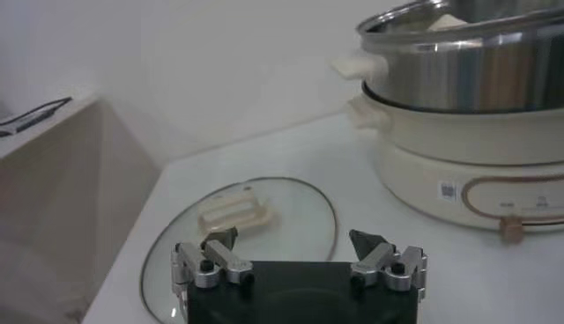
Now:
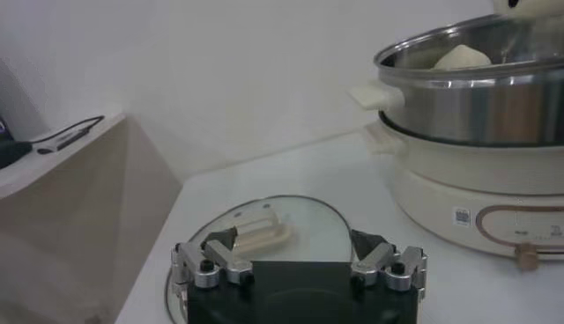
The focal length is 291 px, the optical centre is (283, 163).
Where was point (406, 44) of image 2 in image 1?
[391, 15]
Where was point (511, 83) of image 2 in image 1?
[500, 42]
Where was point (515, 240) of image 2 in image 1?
[501, 213]
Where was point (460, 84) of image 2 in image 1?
[447, 46]
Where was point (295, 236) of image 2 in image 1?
[277, 218]
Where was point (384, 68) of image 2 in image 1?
[367, 35]
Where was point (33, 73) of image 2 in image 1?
out of view
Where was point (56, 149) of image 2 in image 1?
[15, 131]
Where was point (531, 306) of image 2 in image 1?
[516, 278]
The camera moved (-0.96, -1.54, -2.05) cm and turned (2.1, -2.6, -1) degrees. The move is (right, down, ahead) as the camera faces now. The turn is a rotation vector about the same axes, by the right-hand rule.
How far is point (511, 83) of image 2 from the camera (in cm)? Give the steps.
Same point in image 1: (500, 42)
Lens distortion: small
Corrected for the turn = (500, 42) rotated by (-2.1, 2.6, 1) degrees = (520, 54)
Shift in y = 54 - 83 = -29 px
Pixels from centre = 54 - 163 = -109 px
Depth = (focal length * move down - pixels from centre * move ahead) / shift = (291 * (-1.54) - (-109) * (-2.05)) / (-29) = (-448.14 - 223.45) / (-29) = -671.59 / (-29) = 23.2 cm
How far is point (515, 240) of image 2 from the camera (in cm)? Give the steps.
Same point in image 1: (501, 213)
Lens distortion: small
Corrected for the turn = (501, 213) rotated by (-2.1, 2.6, 1) degrees = (523, 230)
Shift in y = 230 - 240 = -10 px
Pixels from centre = 230 - 163 = 67 px
Depth = (focal length * move down - pixels from centre * move ahead) / shift = (291 * (-1.54) - 67 * (-2.05)) / (-10) = (-448.14 - (-137.35)) / (-10) = -310.79 / (-10) = 31.1 cm
